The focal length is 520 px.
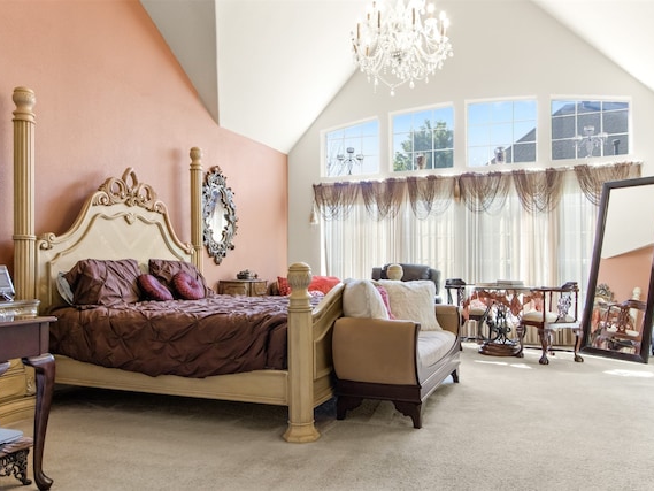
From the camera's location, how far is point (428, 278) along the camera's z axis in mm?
6519

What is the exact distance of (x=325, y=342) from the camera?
128 inches

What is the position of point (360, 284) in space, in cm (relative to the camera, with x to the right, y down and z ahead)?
(21, 25, 332)

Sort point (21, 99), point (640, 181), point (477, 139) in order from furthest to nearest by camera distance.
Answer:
point (477, 139) → point (640, 181) → point (21, 99)

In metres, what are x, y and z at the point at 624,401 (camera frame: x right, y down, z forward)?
(2.16, 1.13, 3.73)

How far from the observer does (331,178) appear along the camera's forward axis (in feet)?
25.4

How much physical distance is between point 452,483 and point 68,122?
394 cm

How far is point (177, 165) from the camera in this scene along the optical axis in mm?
5637

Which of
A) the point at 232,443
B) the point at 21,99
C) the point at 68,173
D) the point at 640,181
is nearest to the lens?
the point at 232,443

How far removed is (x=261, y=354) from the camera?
10.3 feet

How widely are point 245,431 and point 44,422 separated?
115 cm

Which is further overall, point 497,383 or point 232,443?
point 497,383

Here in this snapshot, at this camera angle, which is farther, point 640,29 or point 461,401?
point 640,29

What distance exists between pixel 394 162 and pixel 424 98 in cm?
97

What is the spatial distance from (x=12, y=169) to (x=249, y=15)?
2.84 m

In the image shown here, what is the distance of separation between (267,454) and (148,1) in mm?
4517

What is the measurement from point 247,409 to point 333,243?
14.0ft

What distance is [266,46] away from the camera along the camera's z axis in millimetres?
5876

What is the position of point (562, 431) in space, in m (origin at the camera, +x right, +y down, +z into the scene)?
(1.40, 1.11, 3.06)

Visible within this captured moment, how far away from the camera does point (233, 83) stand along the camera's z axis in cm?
595

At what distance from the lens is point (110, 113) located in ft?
15.6

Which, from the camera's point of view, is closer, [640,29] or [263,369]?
[263,369]

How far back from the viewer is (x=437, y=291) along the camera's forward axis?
262 inches
